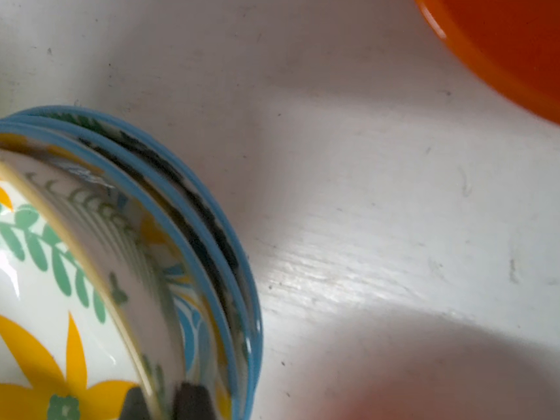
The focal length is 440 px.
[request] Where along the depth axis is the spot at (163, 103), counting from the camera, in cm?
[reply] 16.6 centimeters
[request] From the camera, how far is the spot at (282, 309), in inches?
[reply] 7.5 inches
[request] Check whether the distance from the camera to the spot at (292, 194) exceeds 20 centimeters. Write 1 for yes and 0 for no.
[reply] 0
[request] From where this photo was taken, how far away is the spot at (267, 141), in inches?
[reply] 6.5 inches
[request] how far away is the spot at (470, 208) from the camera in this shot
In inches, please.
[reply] 6.5 inches
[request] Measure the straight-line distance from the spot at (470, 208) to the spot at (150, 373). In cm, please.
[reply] 12.4 centimeters
